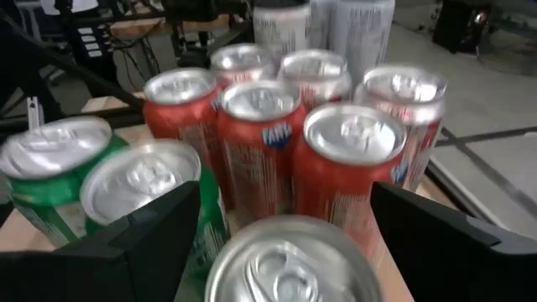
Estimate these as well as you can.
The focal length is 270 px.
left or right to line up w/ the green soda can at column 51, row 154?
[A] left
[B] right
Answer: A
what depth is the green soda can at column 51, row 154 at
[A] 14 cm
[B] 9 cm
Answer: A
